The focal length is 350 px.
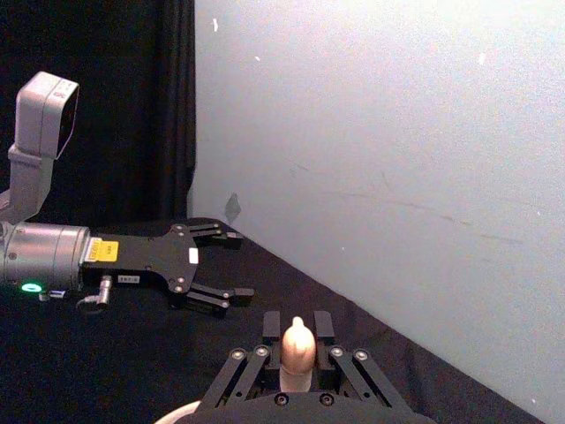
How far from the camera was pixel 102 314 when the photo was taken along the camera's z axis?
0.449 m

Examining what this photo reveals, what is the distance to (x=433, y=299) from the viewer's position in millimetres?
446

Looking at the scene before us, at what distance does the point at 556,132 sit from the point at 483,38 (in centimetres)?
12.8

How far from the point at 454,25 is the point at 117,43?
72.1 centimetres

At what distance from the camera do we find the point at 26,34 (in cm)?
70.3

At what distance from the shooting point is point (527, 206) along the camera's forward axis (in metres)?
0.357

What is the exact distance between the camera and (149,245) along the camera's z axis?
0.324 meters

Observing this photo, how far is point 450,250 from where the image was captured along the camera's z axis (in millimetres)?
424

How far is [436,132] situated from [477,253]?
15.2cm

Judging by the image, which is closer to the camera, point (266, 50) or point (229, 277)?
point (229, 277)

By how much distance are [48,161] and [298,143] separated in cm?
42.8

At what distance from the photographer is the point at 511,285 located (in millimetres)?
376

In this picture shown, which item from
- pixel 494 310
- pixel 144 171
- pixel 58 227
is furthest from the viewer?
pixel 144 171

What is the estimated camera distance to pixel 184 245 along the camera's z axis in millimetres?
336

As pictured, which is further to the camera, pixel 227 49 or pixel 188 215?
pixel 188 215

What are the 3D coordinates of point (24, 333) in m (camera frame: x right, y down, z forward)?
(-0.298, 0.141, 0.401)

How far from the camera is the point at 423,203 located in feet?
1.461

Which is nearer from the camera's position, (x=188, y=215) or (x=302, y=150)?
(x=302, y=150)

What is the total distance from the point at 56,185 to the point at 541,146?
35.74 inches

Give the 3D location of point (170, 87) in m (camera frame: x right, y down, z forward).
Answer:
(-0.269, -0.306, 0.846)

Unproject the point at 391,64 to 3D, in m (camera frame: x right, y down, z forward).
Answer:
(0.147, -0.196, 0.460)

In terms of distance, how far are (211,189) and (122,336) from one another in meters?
0.499

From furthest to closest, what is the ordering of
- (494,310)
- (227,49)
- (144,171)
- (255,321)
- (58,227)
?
(144,171) → (227,49) → (255,321) → (494,310) → (58,227)
